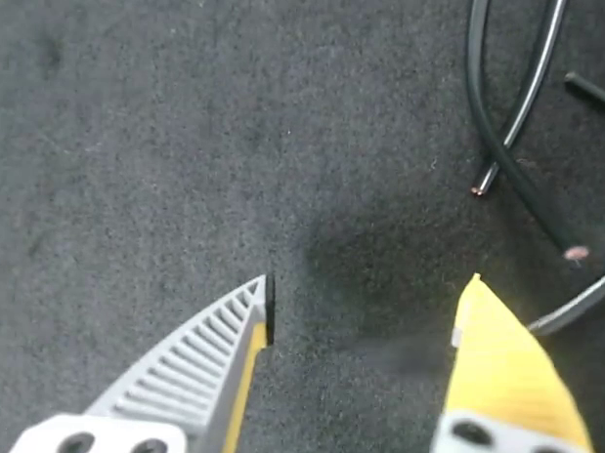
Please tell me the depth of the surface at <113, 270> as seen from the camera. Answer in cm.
I'd estimate 14.6 cm.
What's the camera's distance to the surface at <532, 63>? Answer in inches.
Depth: 5.2 in.
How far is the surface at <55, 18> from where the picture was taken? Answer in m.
Somewhere near 0.137 m.
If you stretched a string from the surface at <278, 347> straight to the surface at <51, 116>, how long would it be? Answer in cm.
That's roughly 10.4 cm.
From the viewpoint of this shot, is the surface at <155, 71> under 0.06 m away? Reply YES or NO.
NO.
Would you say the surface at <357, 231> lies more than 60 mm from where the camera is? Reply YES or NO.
YES.
